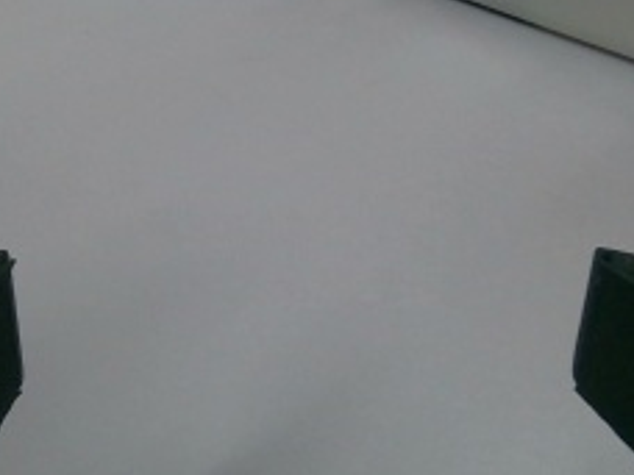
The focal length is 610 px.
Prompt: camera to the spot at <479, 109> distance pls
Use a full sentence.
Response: In this image, the depth of the spot at <479, 109> is roughly 31.8 cm.

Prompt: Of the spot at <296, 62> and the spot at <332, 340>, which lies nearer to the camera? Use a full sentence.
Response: Looking at the spot at <296, 62> and the spot at <332, 340>, the camera sits closer to the spot at <332, 340>.

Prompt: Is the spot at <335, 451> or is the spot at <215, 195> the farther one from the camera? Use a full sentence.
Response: Of the spot at <335, 451> and the spot at <215, 195>, the one with the larger depth is the spot at <215, 195>.

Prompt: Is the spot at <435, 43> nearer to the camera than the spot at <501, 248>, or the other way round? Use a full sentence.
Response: Of the spot at <435, 43> and the spot at <501, 248>, the one nearer the lens is the spot at <501, 248>.

